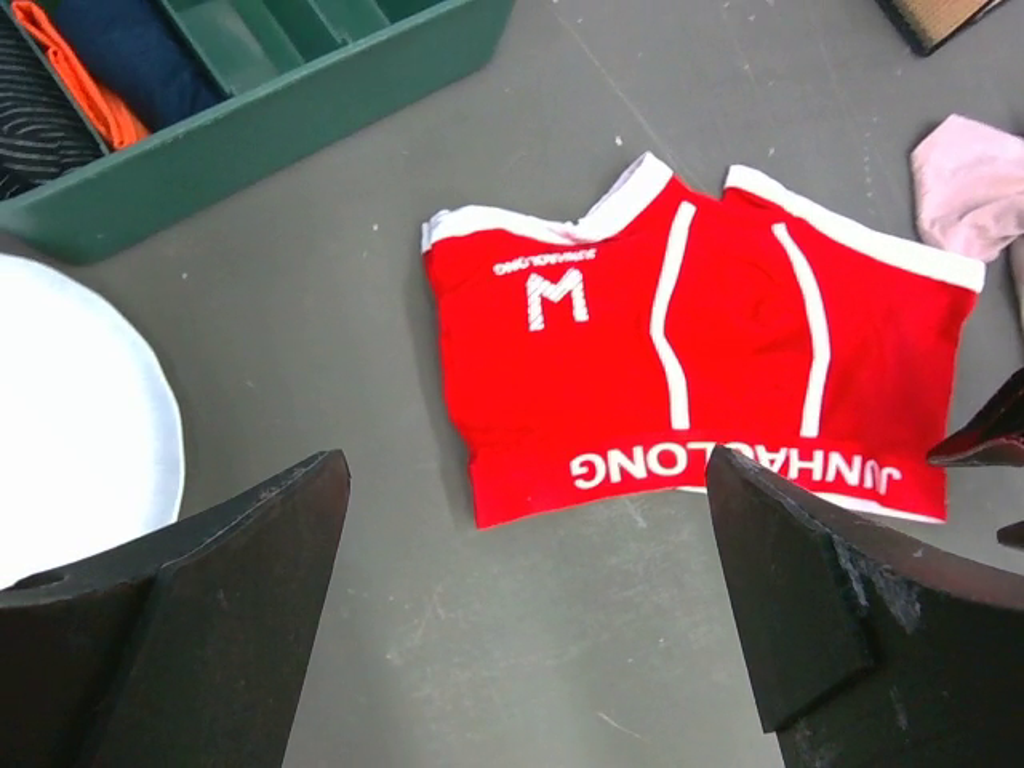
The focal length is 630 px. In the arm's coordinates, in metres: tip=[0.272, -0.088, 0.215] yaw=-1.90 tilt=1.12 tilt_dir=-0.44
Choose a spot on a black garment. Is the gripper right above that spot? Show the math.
Black garment: pixel (44, 136)
Where the gripper would land: (445, 503)
Gap right in the picture ≈ -0.185 m
Gap up in the picture ≈ 0.150 m
Picture right, in the arm's axes = (cos(yaw), sin(yaw)) = (cos(-1.90), sin(-1.90)) = (-0.323, -0.946)
Picture up, in the arm's axes = (-sin(yaw), cos(yaw)) = (0.946, -0.323)
Move = gap right × picture right + gap up × picture up = -0.185 × (-0.323, -0.946) + 0.150 × (0.946, -0.323) = (0.202, 0.127) m
New position = tip + move = (0.272, -0.088) + (0.202, 0.127) = (0.474, 0.039) m
Length of the move = √(0.202² + 0.127²) = 0.239 m
Lined up (within 0.02 m)? 0.239 ≥ 0.02, so no
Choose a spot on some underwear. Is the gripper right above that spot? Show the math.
Underwear: pixel (645, 335)
Where the gripper would land: (445, 503)
Gap right in the picture ≈ 0.113 m
Gap up in the picture ≈ 0.098 m
Picture right, in the arm's axes = (cos(yaw), sin(yaw)) = (cos(-1.90), sin(-1.90)) = (-0.323, -0.946)
Picture up, in the arm's axes = (-sin(yaw), cos(yaw)) = (0.946, -0.323)
Move = gap right × picture right + gap up × picture up = 0.113 × (-0.323, -0.946) + 0.098 × (0.946, -0.323) = (0.056, -0.139) m
New position = tip + move = (0.272, -0.088) + (0.056, -0.139) = (0.328, -0.227) m
Length of the move = √(0.056² + (-0.139)²) = 0.150 m
Lined up (within 0.02 m)? 0.150 ≥ 0.02, so no
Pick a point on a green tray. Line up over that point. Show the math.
Green tray: pixel (325, 68)
Where the gripper would land: (445, 503)
Gap right in the picture ≈ -0.069 m
Gap up in the picture ≈ 0.194 m
Picture right, in the arm's axes = (cos(yaw), sin(yaw)) = (cos(-1.90), sin(-1.90)) = (-0.323, -0.946)
Picture up, in the arm's axes = (-sin(yaw), cos(yaw)) = (0.946, -0.323)
Move = gap right × picture right + gap up × picture up = -0.069 × (-0.323, -0.946) + 0.194 × (0.946, -0.323) = (0.206, 0.003) m
New position = tip + move = (0.272, -0.088) + (0.206, 0.003) = (0.478, -0.085) m
Length of the move = √(0.206² + 0.003²) = 0.206 m
Already lined up (within 0.02 m)? 0.206 ≥ 0.02, so no
